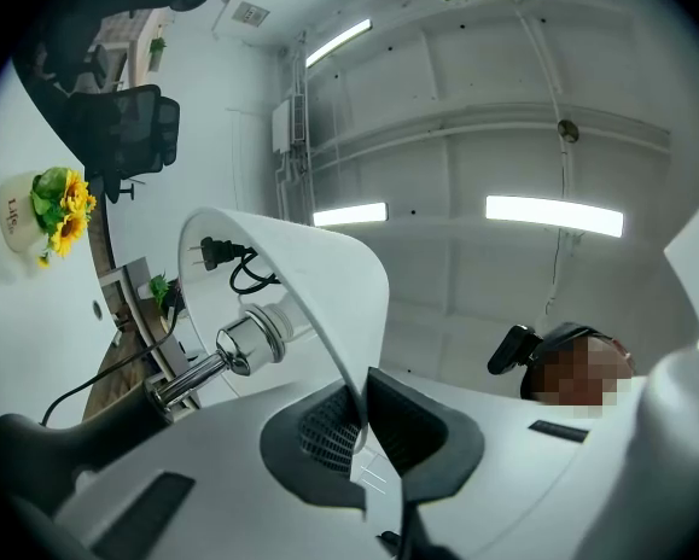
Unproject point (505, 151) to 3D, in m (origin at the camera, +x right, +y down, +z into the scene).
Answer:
(1.784, -1.514, 1.424)

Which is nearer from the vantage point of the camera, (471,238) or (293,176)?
(471,238)

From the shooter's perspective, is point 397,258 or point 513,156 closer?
point 513,156

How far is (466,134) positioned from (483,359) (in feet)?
10.573

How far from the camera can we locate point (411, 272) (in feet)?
9.117

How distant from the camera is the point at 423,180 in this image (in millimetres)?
2194

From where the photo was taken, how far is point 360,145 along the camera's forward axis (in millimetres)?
2483

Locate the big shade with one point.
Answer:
(318, 264)

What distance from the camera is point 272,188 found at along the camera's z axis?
10.370ft

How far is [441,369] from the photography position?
2.856 metres

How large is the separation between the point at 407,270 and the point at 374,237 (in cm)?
78.9

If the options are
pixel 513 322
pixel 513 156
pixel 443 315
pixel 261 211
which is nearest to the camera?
pixel 513 156

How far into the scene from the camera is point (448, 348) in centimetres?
268.2

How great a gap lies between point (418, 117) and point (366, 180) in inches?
47.70

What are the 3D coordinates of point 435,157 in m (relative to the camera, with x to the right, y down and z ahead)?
(1.101, -1.618, 1.972)

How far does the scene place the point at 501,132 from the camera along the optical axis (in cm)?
135.4

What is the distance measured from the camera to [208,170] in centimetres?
228.2

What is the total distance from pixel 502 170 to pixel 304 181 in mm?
2979
